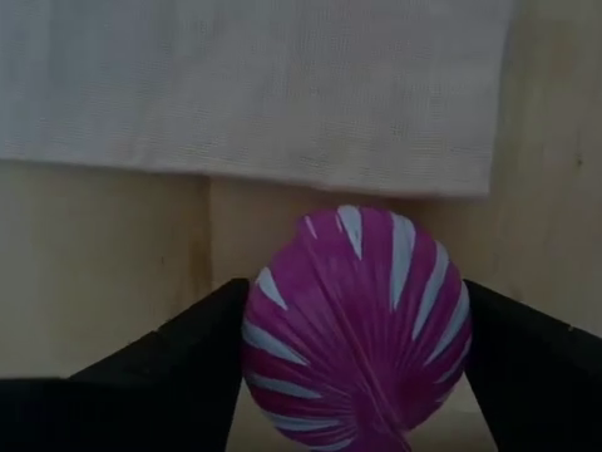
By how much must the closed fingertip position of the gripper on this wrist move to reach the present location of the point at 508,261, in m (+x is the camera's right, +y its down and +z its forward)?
(0.046, -0.010, 0.005)

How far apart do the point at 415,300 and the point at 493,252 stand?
50 millimetres

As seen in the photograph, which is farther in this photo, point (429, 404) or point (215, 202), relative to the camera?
point (215, 202)

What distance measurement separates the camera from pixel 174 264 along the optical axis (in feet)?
0.36

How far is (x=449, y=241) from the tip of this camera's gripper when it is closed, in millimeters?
32

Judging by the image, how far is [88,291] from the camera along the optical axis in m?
0.11

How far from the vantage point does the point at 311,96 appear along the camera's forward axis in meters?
0.09

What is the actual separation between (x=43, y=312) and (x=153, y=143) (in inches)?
2.29

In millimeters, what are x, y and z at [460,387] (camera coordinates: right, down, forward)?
(51, 51, 127)

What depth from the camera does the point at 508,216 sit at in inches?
4.35

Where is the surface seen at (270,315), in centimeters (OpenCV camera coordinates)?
(-0.6, 1.7, 7.8)

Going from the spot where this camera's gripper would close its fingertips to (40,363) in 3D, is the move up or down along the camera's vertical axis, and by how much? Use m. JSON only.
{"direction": "down", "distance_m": 0.019}

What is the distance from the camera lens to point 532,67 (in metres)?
0.10

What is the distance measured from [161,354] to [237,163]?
1.91 inches

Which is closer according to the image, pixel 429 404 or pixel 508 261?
pixel 429 404

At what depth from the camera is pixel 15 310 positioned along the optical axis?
0.11 meters

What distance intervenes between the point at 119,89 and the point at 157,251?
4.1 centimetres

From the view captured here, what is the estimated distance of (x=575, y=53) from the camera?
100 mm

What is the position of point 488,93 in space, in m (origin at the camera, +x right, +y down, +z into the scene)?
(0.044, -0.031, 0.094)

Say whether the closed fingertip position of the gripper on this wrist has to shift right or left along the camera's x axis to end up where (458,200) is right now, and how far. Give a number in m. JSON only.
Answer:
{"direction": "right", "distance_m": 0.029}

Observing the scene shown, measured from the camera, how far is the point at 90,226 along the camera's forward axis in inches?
4.20

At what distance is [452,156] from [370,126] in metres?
0.02

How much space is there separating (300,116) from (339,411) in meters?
0.06

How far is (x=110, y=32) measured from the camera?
0.09 metres

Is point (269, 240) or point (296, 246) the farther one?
point (269, 240)
